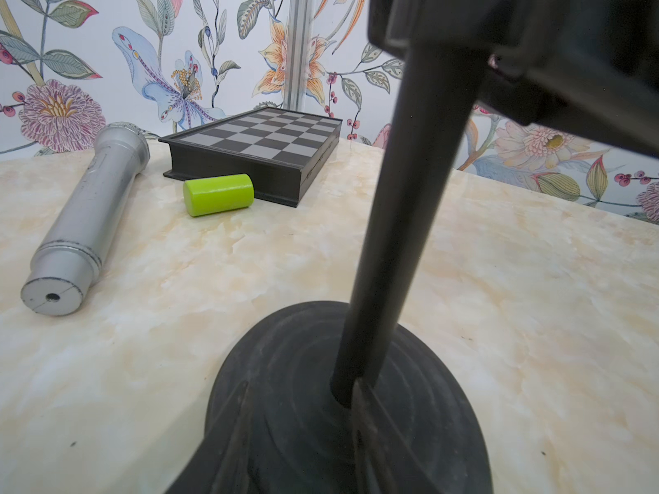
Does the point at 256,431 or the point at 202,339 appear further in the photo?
the point at 202,339

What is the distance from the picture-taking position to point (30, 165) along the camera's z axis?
25.7 cm

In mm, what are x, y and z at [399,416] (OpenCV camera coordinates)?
(25, 59, 108)

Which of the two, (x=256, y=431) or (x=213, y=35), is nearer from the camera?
(x=256, y=431)

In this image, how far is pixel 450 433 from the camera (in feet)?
0.35

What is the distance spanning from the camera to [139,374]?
0.12 meters

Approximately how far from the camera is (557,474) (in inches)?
5.00

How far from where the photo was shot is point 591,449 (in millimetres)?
139

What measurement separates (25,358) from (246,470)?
120mm

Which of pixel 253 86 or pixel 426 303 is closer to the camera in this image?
pixel 426 303

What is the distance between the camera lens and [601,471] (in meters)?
0.13

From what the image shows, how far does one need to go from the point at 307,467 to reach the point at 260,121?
424 mm

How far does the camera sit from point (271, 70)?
0.61 meters

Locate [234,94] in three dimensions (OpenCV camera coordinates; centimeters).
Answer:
(-19.5, -29.2, 54.3)

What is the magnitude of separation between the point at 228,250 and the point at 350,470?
0.514ft

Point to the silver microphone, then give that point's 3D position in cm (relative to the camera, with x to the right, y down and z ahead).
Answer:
(82,215), at (-15.7, -1.9, 16.1)

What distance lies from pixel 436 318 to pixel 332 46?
0.62 m

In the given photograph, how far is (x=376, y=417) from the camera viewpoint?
0.257 ft
